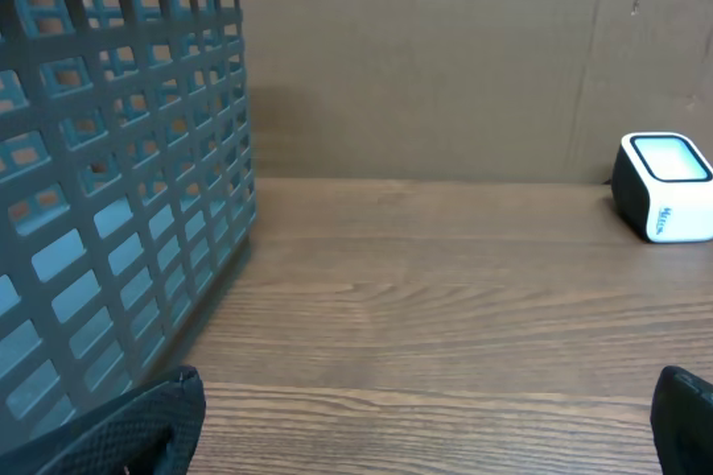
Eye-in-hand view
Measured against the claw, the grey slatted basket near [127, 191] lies left.
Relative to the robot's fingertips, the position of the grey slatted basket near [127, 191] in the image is higher.
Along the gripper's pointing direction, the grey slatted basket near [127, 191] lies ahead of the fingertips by 14.2 centimetres.
